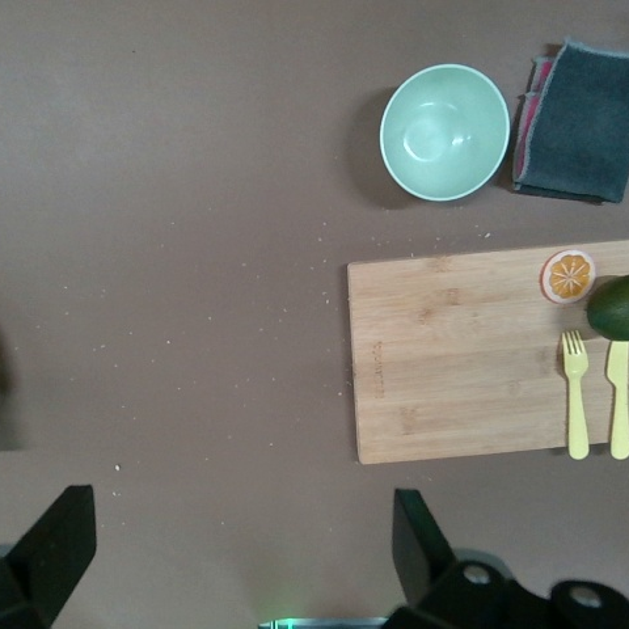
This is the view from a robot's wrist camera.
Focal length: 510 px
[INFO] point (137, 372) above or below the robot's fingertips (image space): Above.
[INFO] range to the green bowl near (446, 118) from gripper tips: 17.7 in.
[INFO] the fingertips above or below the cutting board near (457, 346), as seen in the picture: Below.
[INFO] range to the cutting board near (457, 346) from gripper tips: 17.4 in.
